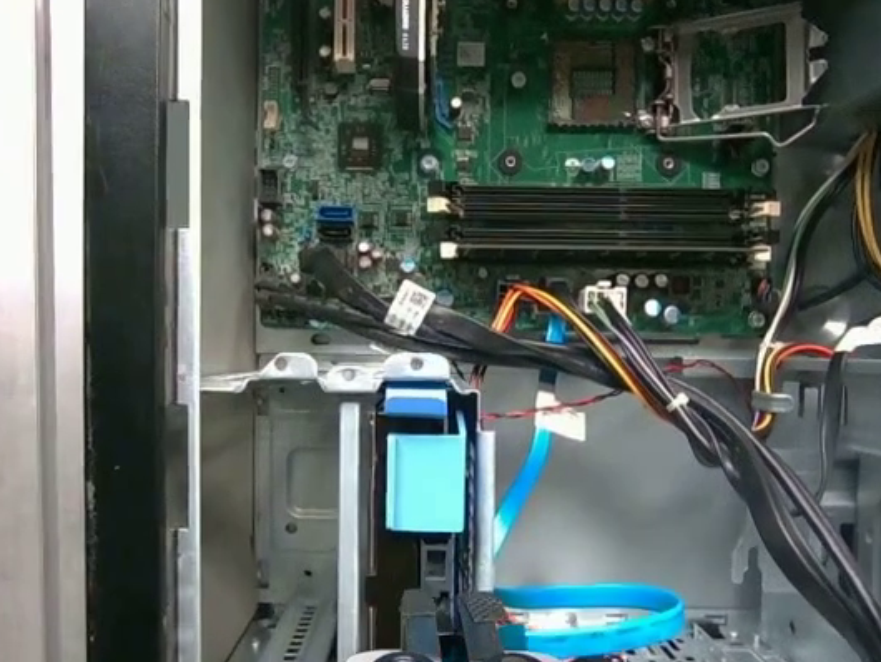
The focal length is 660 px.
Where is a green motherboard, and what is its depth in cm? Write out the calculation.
Pixel: (544, 69)
Edge pixels: (260, 142), (770, 150)
Size in the image = sqrt((770 - 260)^2 + (150 - 142)^2) = 510 px
True size: about 24.2 cm
Distance = focal length * true size / size in the image = 660 * 24.2 / 510 = 31.3 cm
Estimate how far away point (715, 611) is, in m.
0.334
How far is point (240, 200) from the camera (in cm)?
28.9
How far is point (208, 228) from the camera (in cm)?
24.8
